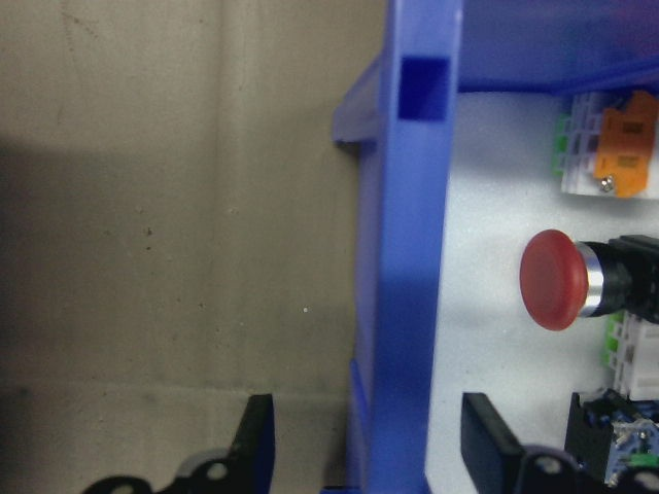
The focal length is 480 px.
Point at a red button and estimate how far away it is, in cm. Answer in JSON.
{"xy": [552, 272], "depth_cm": 18.7}
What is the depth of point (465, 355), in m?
0.223
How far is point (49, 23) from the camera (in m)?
0.193
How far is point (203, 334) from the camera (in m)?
0.221
